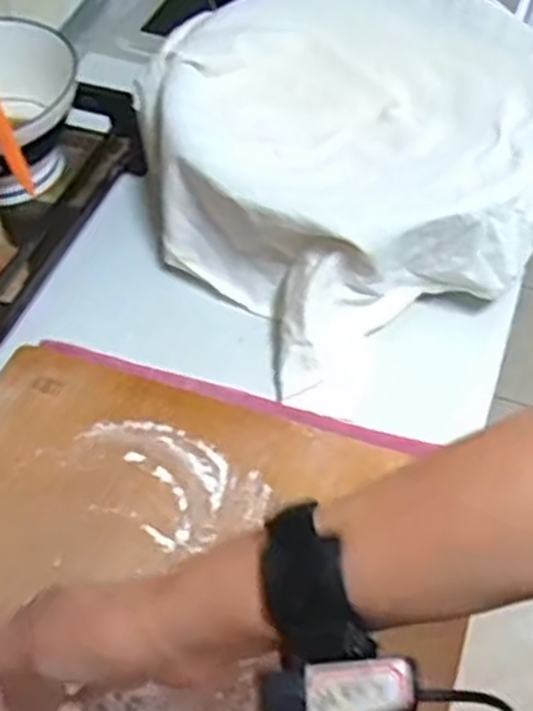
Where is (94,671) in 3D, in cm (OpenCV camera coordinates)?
(-7.7, 14.2, 40.0)

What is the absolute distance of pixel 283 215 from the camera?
65.0 centimetres

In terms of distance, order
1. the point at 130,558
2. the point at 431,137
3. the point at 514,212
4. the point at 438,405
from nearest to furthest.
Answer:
the point at 130,558 → the point at 514,212 → the point at 431,137 → the point at 438,405

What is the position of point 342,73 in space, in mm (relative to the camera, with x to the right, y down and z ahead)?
(72, -270, 788)

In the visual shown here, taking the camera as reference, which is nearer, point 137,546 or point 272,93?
point 137,546

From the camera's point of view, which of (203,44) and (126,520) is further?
(203,44)

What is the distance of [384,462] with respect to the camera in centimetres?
62.6

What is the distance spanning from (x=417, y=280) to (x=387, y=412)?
7.66 inches

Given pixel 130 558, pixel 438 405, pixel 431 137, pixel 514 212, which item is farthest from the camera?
pixel 438 405

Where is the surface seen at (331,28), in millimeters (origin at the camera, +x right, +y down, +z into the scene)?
(63, -321, 805)

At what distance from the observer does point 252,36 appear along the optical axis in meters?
0.785

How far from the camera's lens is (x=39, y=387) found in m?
0.682

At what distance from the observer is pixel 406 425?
860mm

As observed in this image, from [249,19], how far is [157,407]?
0.389 metres

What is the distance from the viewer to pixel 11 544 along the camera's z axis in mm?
602

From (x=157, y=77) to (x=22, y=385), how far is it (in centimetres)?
29.7

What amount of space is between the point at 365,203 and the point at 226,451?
0.220m

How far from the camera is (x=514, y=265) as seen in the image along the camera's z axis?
0.676m

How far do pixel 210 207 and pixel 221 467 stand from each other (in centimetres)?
22.2

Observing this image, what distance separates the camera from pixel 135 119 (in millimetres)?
796

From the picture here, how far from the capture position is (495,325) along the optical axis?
2.367ft

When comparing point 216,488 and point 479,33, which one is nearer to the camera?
point 216,488

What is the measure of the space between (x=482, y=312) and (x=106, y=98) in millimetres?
396
